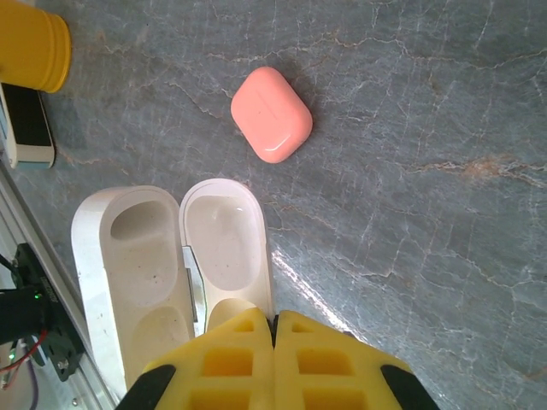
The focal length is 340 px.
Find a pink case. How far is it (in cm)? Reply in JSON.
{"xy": [271, 114], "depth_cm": 20.8}
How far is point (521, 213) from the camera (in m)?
0.16
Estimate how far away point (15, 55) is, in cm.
35.0
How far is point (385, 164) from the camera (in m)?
0.19
